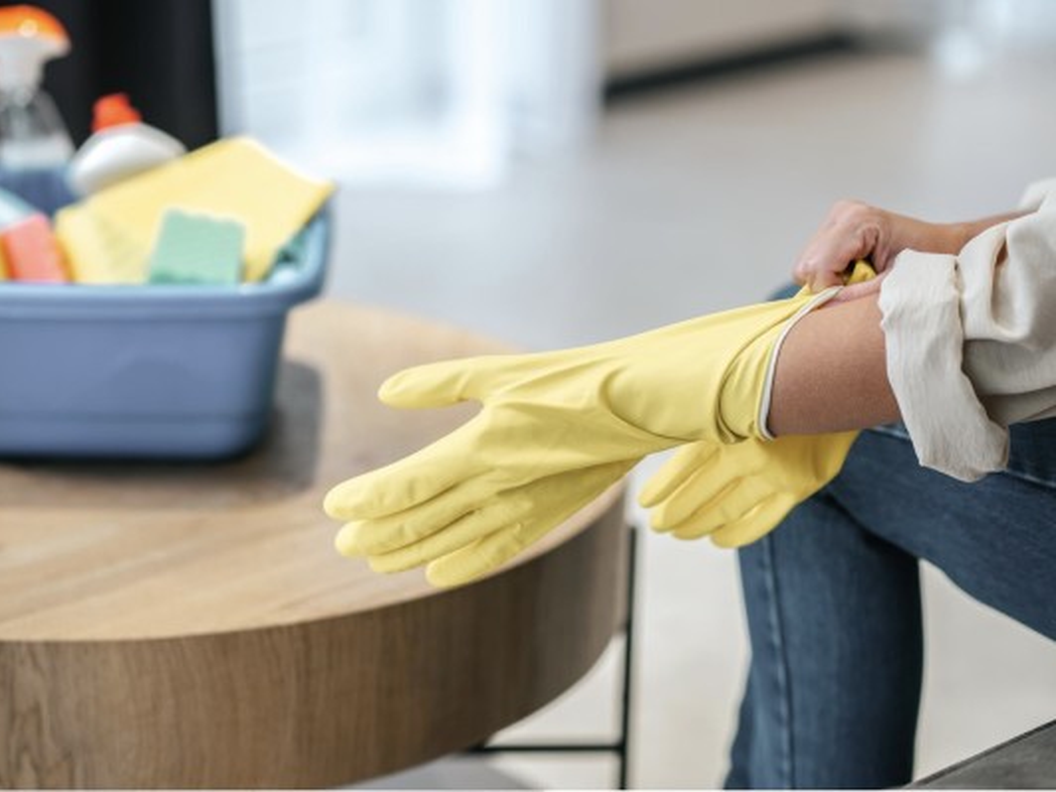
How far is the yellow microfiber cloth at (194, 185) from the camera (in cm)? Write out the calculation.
Edges: (76, 282), (322, 180)
True size ≈ 21.1 cm
Size in pixels = √((322 - 76)² + (282 - 180)²) = 266 px
Focal length ≈ 3150 px
Depth = focal length · true size / size in pixels = 3150 · 21.1 / 266 = 249.9 cm
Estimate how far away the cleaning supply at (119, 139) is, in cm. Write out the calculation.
Edges: (71, 188), (180, 141)
True size ≈ 9.6 cm
Size in pixels = √((180 - 71)² + (188 - 141)²) = 119 px
Depth = focal length · true size / size in pixels = 3150 · 9.6 / 119 = 254.1 cm
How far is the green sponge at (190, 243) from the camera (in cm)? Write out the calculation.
Edges: (151, 255), (243, 254)
True size ≈ 7.0 cm
Size in pixels = √((243 - 151)² + (255 - 254)²) = 92 px
Depth = focal length · true size / size in pixels = 3150 · 7.0 / 92 = 239.7 cm
